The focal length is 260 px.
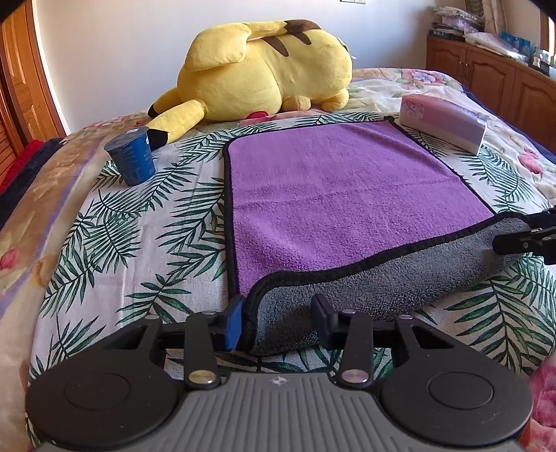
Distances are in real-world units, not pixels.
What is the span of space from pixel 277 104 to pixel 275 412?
0.541 m

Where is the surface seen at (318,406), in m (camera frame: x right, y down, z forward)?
(0.009, 0.037, 0.050)

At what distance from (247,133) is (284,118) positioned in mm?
113

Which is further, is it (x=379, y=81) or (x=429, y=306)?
(x=379, y=81)

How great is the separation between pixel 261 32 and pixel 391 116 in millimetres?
317

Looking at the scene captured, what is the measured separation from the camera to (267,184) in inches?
10.59

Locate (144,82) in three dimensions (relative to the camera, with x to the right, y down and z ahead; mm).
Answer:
(-793, -927, 1146)

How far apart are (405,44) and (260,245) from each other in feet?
6.101

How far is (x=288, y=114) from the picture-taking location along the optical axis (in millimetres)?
472

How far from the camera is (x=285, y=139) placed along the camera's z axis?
1.142ft

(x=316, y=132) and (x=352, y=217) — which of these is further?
(x=316, y=132)

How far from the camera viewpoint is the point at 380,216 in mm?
225

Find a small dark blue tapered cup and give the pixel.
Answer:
(131, 155)

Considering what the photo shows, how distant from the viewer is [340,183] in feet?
0.856

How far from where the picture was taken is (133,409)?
0.140 feet

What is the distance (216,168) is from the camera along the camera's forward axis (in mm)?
316

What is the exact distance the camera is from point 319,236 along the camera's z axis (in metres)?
0.212

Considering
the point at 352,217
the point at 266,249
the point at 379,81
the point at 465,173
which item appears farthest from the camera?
the point at 379,81
